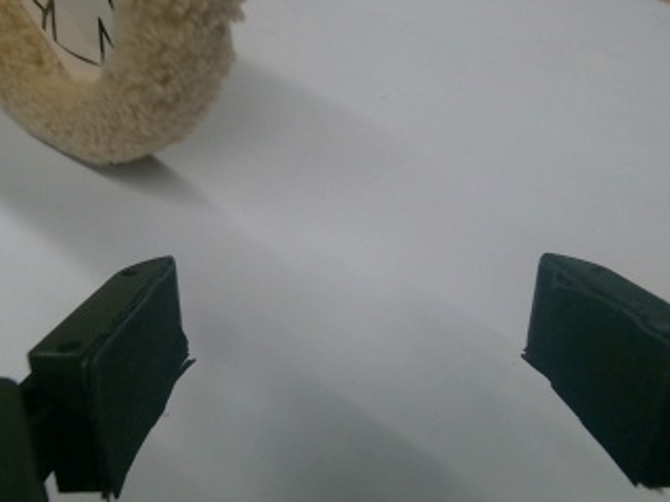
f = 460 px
[request] Is it the surface at column 426, row 333 or the surface at column 369, row 99 that's closer to the camera?
(A) the surface at column 369, row 99 (B) the surface at column 426, row 333
[reply] B
[request] Camera-to-surface at column 587, row 247 range?
(A) 32.0 cm (B) 10.8 cm (C) 18.6 cm (D) 55.1 cm
[reply] C
[request] How far does the camera sit from the surface at column 604, row 210?
(A) 20.1 cm (B) 42.2 cm (C) 9.6 cm (D) 88.4 cm
[reply] A
[request] Between the surface at column 499, row 183 and the surface at column 392, row 467, which is at greater depth?
(A) the surface at column 392, row 467 (B) the surface at column 499, row 183
[reply] B
[request] Looking at this photo, what's the depth of the surface at column 216, row 124?
(A) 9.4 cm (B) 19.4 cm (C) 4.6 cm (D) 2.2 cm
[reply] B
[request] Please estimate how far the surface at column 369, row 99 lies from the surface at column 604, row 210.
(A) 22.4 cm (B) 6.1 cm (C) 11.6 cm
[reply] C
[request] How much is the distance from the surface at column 216, row 124 to the surface at column 499, row 183?
(A) 8.8 cm (B) 12.5 cm
[reply] B
